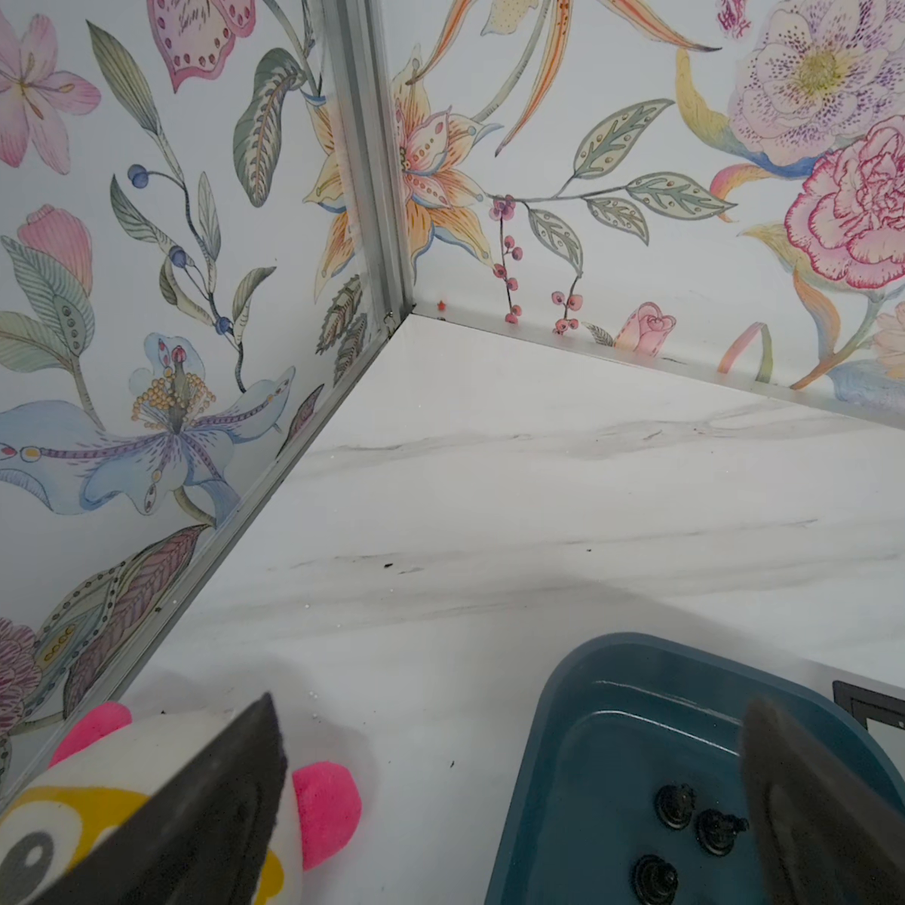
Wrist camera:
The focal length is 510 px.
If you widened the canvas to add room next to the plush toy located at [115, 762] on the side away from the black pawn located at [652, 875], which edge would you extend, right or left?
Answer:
left
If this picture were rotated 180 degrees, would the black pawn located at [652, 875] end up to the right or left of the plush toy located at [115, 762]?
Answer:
left
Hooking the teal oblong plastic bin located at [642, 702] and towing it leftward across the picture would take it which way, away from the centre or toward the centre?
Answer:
toward the centre
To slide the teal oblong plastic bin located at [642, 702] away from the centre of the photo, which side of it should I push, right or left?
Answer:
left
